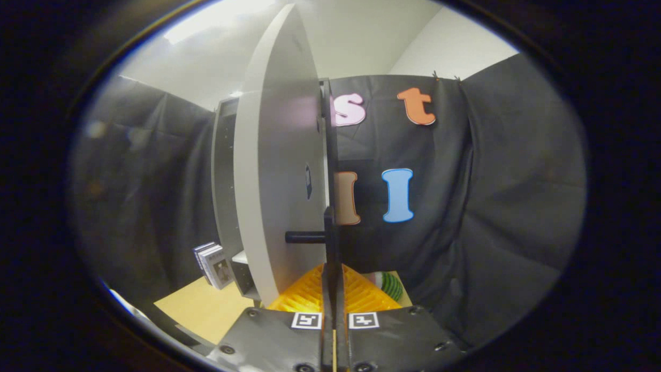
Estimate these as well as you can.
Where along the depth axis is point column 358, row 211, counting from the camera, in meters? Round it. -> ~0.87 meters
How much farther away does point column 468, row 199 sit than point column 252, row 291, in meters? Round it. -> ~0.18 meters
what is distance of point column 392, row 221 to the camera
I need it in meters. Round it. -> ~0.84 meters
How much further from the camera does point column 364, row 154 appear to be than point column 369, row 318, in meters? Round it. -> ~0.78 meters
Give the depth of point column 483, row 188 relative to the camera. I need it in meters. Round it. -> ~0.59 meters
